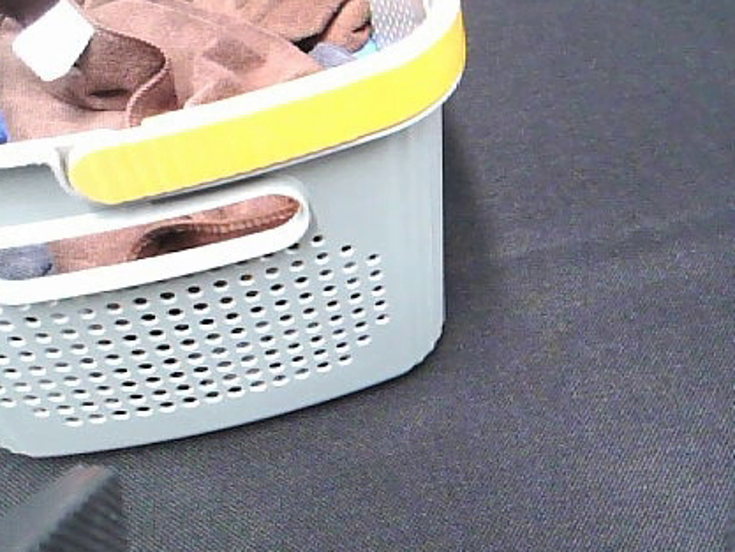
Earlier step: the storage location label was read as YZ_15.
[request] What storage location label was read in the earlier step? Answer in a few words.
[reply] YZ_15
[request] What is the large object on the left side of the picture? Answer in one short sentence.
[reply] It is a plastic basket with small holes in its side.
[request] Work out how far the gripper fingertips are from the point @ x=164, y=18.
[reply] 17.6 inches.
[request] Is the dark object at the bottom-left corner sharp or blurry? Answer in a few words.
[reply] It is blurry
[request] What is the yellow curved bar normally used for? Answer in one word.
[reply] Carrying
